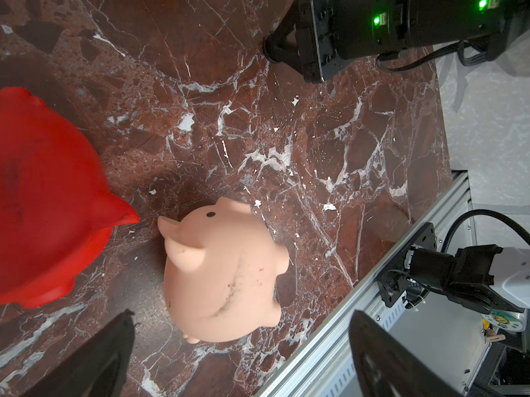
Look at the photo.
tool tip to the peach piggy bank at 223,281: 7.2 cm
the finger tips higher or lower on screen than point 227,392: higher
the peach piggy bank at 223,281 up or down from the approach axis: down
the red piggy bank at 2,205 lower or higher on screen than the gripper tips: higher
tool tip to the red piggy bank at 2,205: 12.6 cm
